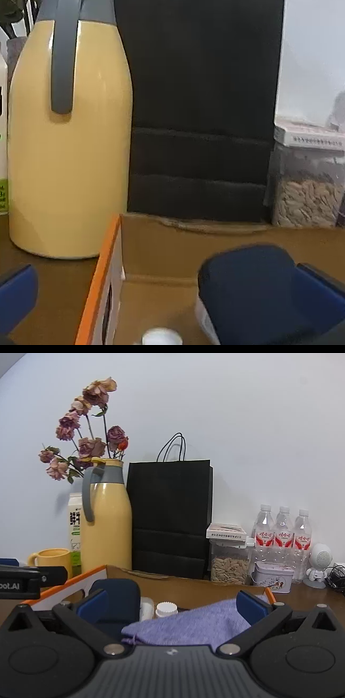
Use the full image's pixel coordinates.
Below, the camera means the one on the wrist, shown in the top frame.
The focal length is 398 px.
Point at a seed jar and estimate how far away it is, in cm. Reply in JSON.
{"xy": [308, 186], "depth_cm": 52.4}
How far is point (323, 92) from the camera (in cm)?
62.3
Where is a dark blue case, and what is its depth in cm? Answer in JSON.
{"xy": [247, 292], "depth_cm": 22.5}
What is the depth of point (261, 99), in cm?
50.8
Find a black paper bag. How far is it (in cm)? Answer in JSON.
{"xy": [204, 106], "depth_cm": 51.9}
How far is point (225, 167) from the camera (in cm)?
53.1
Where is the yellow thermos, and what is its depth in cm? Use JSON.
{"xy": [69, 154], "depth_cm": 38.1}
